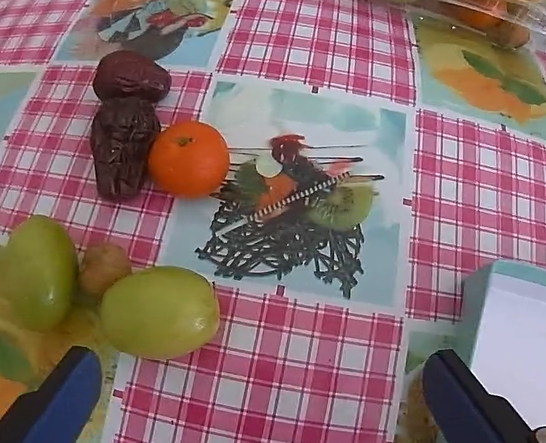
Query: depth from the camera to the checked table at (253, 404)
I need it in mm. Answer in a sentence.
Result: The camera sees the checked table at (253, 404) at a depth of 169 mm.
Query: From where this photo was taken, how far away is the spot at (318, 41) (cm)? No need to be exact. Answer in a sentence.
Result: The spot at (318, 41) has a depth from the camera of 25 cm.
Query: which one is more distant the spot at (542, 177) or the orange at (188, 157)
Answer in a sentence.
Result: From the camera's viewpoint, the farther of the spot at (542, 177) and the orange at (188, 157) is the spot at (542, 177).
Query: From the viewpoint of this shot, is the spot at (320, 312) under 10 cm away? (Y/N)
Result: N
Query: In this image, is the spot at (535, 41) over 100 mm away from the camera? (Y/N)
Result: Y
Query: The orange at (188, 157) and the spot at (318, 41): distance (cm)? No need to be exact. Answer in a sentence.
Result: Between the orange at (188, 157) and the spot at (318, 41), the distance is 13 cm.
